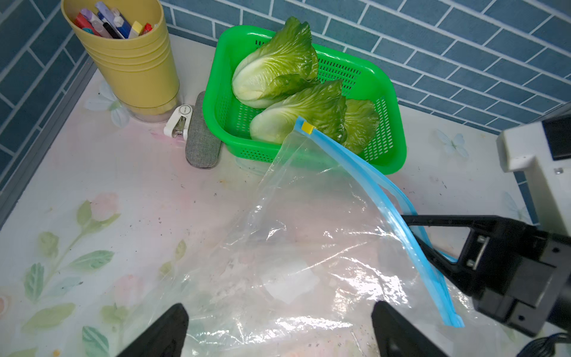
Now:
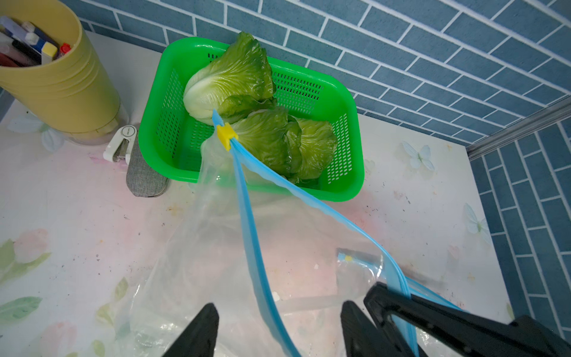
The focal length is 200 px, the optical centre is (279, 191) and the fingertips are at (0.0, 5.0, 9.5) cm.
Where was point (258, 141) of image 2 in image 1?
[311, 111]
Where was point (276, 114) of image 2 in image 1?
[329, 85]
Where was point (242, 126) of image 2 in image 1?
[292, 100]
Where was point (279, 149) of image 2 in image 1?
[332, 116]
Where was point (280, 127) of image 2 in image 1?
[334, 96]
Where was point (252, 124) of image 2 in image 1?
[304, 97]
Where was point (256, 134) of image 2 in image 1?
[309, 105]
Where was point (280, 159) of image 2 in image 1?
[333, 127]
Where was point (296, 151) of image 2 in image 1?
[343, 125]
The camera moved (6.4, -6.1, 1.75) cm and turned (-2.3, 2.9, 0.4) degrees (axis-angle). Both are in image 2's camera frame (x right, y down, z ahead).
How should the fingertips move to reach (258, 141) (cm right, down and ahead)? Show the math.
In image 1: (311, 111)
Lens distortion: small
Without the rotation = (311, 111) rotated by (2.3, -2.9, -0.4) degrees = (301, 102)
Disparity in x = 301 - 258 = 43 px
Pixels from centre = 301 - 279 = 22 px
Depth = (focal length · move right - pixels from centre · move ahead) / disparity = (200 · 6.4 - 22 · 1.75) / 43 = (1280 - 38.5) / 43 = 1241.5 / 43 = 28.9 cm
Right of the camera ≈ -3.0 cm
Down from the camera ≈ -6.7 cm
Offset = (right, down, depth) - fingertips = (-3.0, -6.7, 28.9) - (0.0, 5.0, 9.5) = (-3.0, -11.7, 19.4) cm
Between the fingers? no
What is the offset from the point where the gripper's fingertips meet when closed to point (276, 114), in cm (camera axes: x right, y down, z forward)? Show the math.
In image 1: (329, 85)
Lens distortion: small
Without the rotation = (329, 85) rotated by (2.3, -2.9, -0.4) degrees = (319, 75)
Disparity in x = 319 - 276 = 43 px
Pixels from centre = 319 - 279 = 40 px
Depth = (focal length · move right - pixels from centre · move ahead) / disparity = (200 · 6.4 - 40 · 1.75) / 43 = (1280 - 70) / 43 = 1210 / 43 = 28.1 cm
Right of the camera ≈ -0.4 cm
Down from the camera ≈ -10.0 cm
Offset = (right, down, depth) - fingertips = (-0.4, -10.0, 28.1) - (0.0, 5.0, 9.5) = (-0.4, -15.0, 18.6) cm
Between the fingers? no
